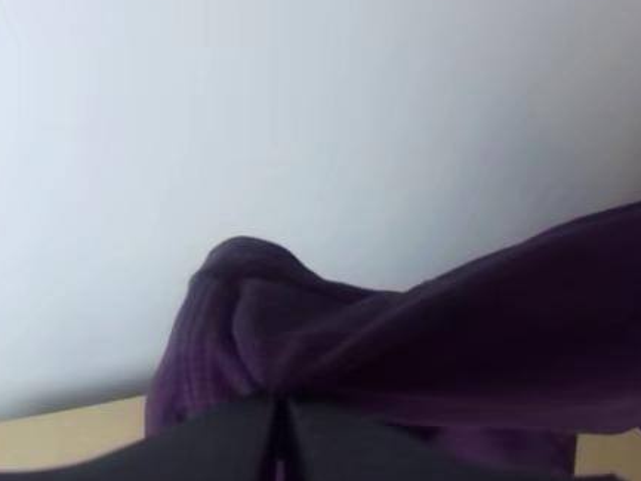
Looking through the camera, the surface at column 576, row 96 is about 28.3 inches away.
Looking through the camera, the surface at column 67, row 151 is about 20.9 inches away.
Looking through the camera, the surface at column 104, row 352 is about 26.1 inches away.
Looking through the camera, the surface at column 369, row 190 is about 26.6 inches away.
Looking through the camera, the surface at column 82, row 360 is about 25.9 inches away.
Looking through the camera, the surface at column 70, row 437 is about 20.2 inches away.
